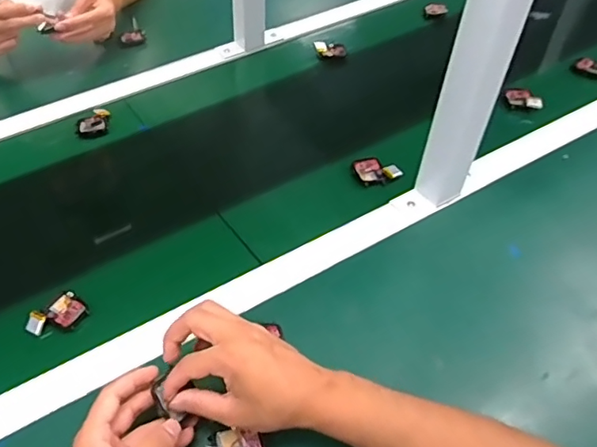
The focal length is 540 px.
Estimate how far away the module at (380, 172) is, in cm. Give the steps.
Edges: (353, 175), (398, 167)
Physical size ≈ 5.8 cm
Size in pixels = √((398 − 353)² + (175 − 167)²) = 46 px
Depth = focal length × physical size ÷ size in pixels = 540 × 5.8 ÷ 46 = 68.1 cm
